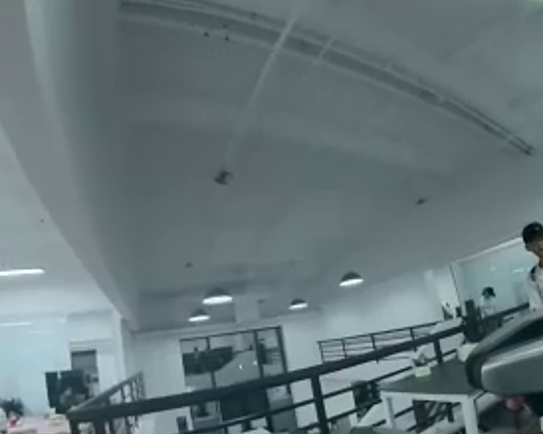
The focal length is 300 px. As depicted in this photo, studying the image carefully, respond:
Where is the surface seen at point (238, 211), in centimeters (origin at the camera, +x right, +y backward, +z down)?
(-53.0, -494.2, -10.1)

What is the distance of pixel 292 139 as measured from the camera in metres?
3.637

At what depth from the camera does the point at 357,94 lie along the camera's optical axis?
10.062 feet

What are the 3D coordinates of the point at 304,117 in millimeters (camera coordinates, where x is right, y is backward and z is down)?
(344, -3328, -1107)

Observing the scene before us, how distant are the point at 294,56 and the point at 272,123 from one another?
3.038 ft

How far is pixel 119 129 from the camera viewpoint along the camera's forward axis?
3.029 m

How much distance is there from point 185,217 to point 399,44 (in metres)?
3.760

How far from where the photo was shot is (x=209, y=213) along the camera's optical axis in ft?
15.855

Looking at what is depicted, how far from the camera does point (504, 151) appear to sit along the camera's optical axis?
4269mm

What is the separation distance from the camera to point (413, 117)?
347.4 centimetres

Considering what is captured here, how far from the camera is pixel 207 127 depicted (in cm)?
328.6

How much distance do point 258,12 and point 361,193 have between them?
11.806 feet

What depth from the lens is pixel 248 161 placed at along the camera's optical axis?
3.888 metres

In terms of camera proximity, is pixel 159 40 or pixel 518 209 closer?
pixel 159 40

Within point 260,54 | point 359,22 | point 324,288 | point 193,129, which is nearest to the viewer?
point 359,22

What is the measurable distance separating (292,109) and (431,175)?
3.064 metres

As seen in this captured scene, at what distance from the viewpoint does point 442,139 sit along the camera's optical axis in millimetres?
3917

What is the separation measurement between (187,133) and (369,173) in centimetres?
273.4

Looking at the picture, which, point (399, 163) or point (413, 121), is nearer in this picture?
point (413, 121)

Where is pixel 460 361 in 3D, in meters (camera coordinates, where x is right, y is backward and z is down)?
(1.592, -2.027, 1.191)

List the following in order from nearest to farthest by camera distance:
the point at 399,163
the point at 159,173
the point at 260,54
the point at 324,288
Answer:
the point at 260,54, the point at 159,173, the point at 399,163, the point at 324,288

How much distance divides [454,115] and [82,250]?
4103 millimetres
